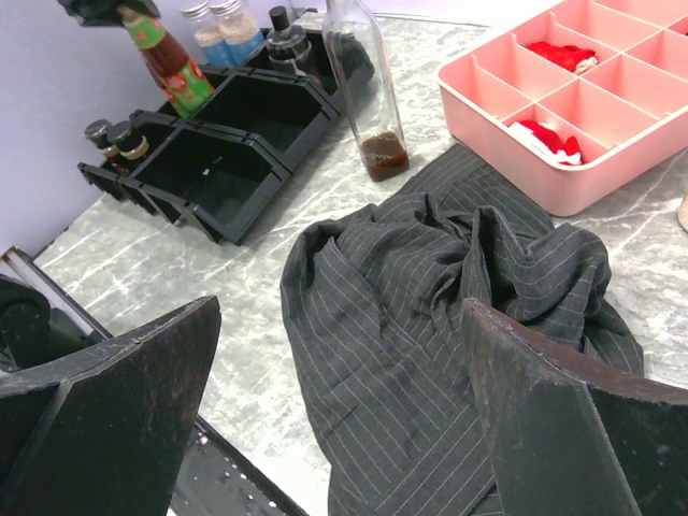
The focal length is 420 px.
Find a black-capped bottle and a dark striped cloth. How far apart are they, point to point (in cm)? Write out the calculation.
Black-capped bottle: at (130, 140), depth: about 58.5 cm
Dark striped cloth: at (376, 280), depth: about 41.6 cm
Offset across the image: about 38.2 cm
Depth offset = 58.5 - 41.6 = 16.9 cm
Distance = sqrt(offset across the image^2 + depth offset^2) = sqrt(38.2^2 + 16.9^2) = 41.8 cm
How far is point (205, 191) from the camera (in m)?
0.620
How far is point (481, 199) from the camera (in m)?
0.476
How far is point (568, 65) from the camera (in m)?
0.491
